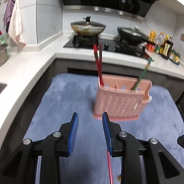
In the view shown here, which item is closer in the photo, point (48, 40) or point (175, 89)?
point (48, 40)

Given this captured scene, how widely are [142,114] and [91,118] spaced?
0.717ft

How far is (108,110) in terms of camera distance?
329mm

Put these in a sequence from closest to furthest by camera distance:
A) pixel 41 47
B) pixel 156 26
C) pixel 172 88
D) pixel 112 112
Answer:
1. pixel 112 112
2. pixel 41 47
3. pixel 172 88
4. pixel 156 26

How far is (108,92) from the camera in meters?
0.28

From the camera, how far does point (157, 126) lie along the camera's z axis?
348mm

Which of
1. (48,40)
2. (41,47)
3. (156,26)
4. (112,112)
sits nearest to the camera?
(112,112)

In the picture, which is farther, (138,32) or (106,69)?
(138,32)

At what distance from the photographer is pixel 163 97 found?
48.1cm

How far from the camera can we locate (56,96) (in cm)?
41.5

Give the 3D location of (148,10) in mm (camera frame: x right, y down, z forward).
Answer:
(585, -824, 680)

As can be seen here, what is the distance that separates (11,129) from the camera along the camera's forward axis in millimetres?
273

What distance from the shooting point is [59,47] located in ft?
2.31

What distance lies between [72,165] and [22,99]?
0.29m

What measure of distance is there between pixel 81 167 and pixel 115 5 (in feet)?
3.99

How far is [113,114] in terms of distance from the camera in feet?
1.13

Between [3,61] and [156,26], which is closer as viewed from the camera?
[3,61]

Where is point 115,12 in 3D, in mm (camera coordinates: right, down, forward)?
(250, -827, 822)

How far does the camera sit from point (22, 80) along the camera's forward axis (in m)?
0.38

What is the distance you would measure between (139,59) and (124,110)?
556 millimetres

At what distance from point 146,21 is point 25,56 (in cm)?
128.5

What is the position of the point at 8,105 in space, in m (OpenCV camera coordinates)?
(-0.293, 0.051, 0.272)

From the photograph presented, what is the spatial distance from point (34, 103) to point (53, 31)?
70.9 cm
